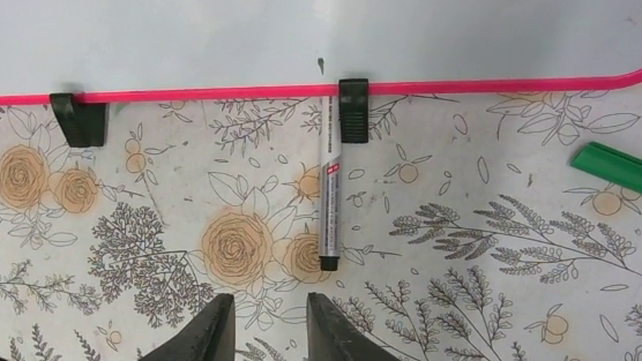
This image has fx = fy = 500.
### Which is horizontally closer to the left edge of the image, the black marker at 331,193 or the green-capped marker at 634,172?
The black marker.

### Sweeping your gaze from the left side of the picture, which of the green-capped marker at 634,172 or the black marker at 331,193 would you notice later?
The green-capped marker.

